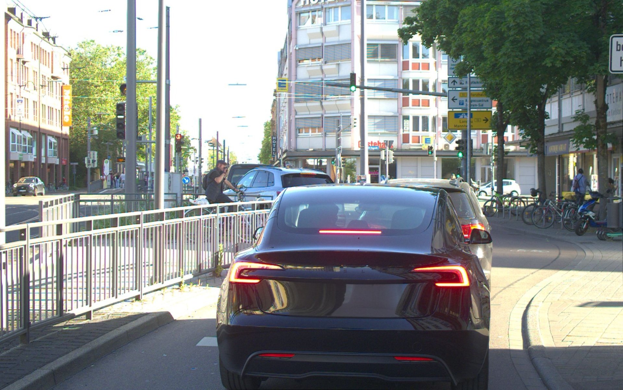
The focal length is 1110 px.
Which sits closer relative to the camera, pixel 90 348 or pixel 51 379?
pixel 51 379

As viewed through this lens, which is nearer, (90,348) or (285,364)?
(285,364)

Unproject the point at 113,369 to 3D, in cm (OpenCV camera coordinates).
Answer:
(-151, 136, 857)

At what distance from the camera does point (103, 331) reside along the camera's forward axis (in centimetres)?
977

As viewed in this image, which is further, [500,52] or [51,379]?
[500,52]

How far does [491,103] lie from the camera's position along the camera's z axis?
48.9 metres

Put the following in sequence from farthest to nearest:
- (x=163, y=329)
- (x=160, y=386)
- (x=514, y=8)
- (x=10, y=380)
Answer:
1. (x=514, y=8)
2. (x=163, y=329)
3. (x=160, y=386)
4. (x=10, y=380)

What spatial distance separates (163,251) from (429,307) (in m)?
5.92

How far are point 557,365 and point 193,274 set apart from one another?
5.40 m

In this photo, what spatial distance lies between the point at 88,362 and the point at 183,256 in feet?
14.8

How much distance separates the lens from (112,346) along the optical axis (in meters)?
9.14

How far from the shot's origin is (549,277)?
54.0ft

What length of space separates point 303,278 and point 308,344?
41cm

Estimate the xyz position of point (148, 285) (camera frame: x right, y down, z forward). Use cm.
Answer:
(-168, 98, 1165)

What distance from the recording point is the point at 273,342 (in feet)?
22.7

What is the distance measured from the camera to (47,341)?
925 cm

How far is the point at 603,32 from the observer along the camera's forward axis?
1143 inches

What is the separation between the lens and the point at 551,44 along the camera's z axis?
27948 mm

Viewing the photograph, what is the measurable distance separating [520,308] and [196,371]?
5228mm

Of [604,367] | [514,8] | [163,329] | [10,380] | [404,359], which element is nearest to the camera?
[404,359]

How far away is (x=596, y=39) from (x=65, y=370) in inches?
917

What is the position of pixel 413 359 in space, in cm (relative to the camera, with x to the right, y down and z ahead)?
(63, 102, 676)

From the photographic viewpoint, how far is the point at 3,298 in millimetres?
8170
